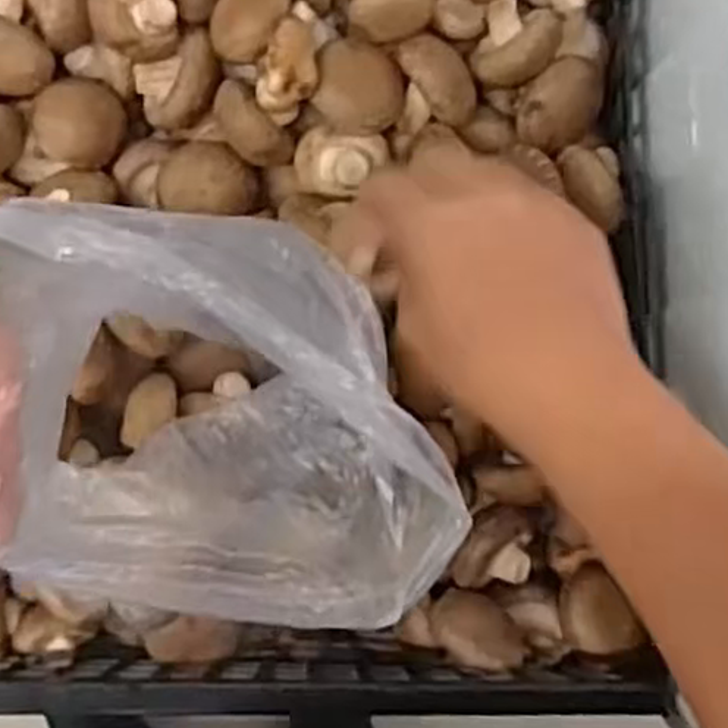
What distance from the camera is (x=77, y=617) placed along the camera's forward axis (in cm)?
51.2

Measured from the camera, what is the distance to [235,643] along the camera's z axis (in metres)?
0.519

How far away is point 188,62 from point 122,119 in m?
0.047

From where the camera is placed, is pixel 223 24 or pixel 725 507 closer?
pixel 725 507

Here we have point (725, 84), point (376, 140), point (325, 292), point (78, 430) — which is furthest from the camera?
point (376, 140)

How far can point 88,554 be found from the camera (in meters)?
0.310

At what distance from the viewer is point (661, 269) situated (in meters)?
0.519

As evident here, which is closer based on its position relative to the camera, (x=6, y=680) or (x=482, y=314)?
(x=482, y=314)

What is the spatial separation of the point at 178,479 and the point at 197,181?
17.1 cm

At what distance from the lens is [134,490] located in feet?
1.249

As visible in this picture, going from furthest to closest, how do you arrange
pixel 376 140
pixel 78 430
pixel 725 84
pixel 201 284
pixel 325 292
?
pixel 376 140 > pixel 78 430 > pixel 725 84 > pixel 325 292 > pixel 201 284

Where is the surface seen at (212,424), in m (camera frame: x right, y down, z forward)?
(-0.061, 0.024, 0.415)

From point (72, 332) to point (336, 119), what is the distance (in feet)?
0.739

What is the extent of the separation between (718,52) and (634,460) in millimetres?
175

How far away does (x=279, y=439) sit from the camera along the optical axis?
0.412 metres

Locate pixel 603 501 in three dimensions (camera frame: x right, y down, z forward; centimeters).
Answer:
(8.3, 4.7, 37.0)

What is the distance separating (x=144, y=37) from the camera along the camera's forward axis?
50.6 cm

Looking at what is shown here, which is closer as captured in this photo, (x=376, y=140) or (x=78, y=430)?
(x=78, y=430)

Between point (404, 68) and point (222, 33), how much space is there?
95mm

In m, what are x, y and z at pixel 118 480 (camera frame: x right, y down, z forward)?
(-0.090, 0.043, 0.379)

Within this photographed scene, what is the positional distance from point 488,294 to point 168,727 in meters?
1.157

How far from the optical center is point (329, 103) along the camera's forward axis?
502 millimetres

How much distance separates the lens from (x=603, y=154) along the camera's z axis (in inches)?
20.53
